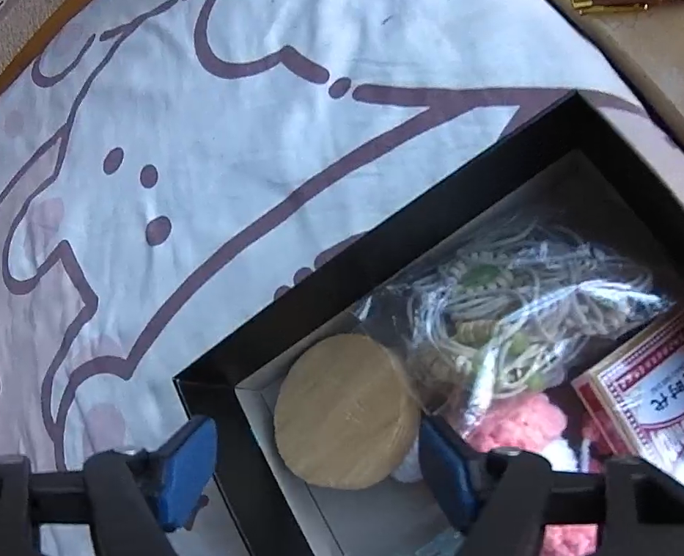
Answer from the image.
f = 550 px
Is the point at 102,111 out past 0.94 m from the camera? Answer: no
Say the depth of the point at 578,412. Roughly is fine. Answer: 0.18 m
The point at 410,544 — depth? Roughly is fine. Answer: 0.21 m
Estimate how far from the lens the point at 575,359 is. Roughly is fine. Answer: 0.18 m
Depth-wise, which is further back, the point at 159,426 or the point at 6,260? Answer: the point at 6,260
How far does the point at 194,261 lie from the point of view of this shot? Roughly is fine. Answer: 0.30 m
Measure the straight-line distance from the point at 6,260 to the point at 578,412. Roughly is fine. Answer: 0.42 m
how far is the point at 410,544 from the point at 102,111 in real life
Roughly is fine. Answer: 0.36 m
